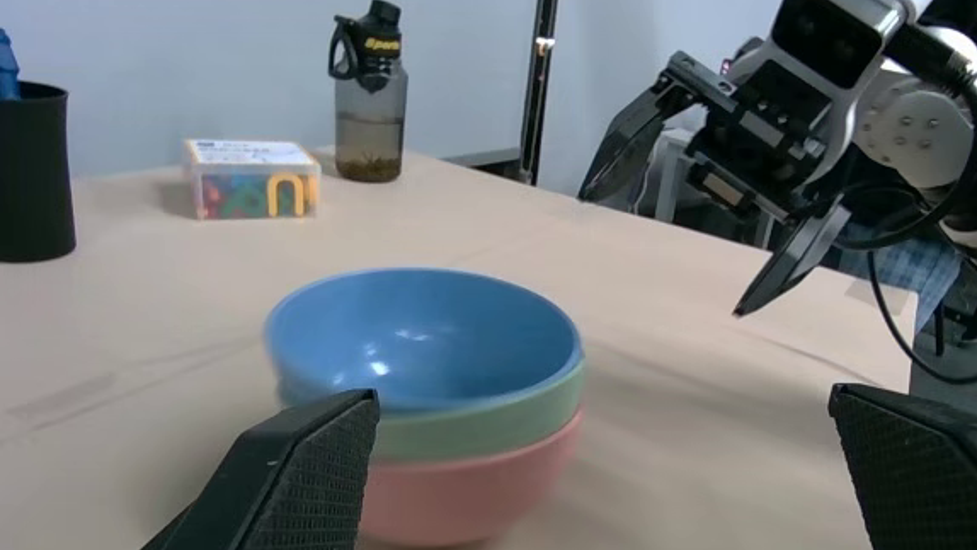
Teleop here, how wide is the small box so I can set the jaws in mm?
115

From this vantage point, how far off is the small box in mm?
636

